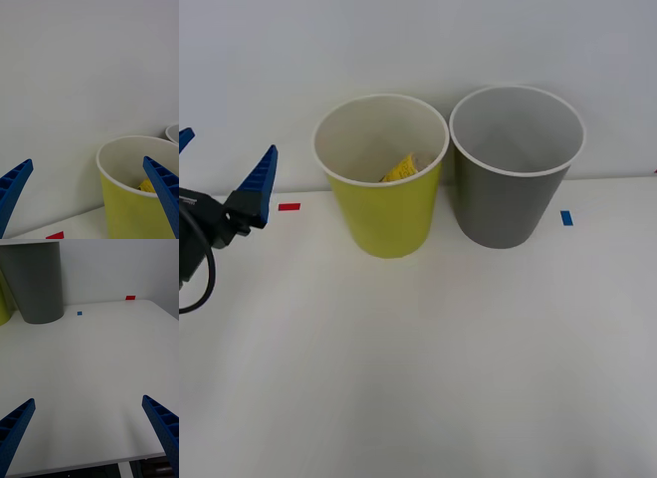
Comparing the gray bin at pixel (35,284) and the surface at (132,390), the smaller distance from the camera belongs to the surface at (132,390).
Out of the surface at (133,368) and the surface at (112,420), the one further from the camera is the surface at (133,368).
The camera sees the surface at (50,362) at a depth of 340 millimetres.
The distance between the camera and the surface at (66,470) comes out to 187 millimetres.
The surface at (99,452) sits 194 millimetres from the camera.
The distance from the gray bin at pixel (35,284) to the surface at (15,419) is 400 millimetres.
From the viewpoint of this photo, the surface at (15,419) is 109 millimetres away.
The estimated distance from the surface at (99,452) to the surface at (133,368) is 181 millimetres.
